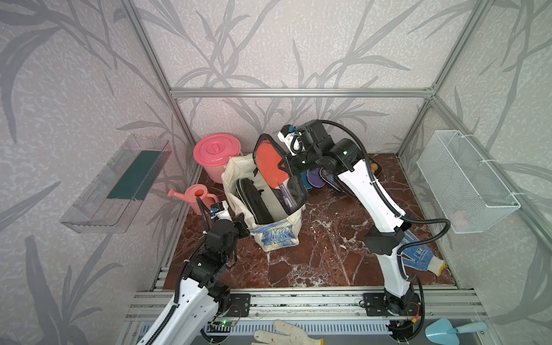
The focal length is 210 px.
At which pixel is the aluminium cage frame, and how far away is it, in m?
(195, 159), 0.966 m
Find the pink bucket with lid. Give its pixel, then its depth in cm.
(209, 150), 98.9 cm
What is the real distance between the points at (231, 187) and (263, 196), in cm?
20.4
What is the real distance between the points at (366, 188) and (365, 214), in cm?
54.8
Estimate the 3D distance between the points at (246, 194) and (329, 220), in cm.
39.5
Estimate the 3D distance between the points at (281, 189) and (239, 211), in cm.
18.6
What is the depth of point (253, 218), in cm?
78.1
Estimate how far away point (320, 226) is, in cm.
94.7
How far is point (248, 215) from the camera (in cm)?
78.8
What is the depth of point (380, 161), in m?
1.20
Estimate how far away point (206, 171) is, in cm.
103.8
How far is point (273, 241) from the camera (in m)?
0.82
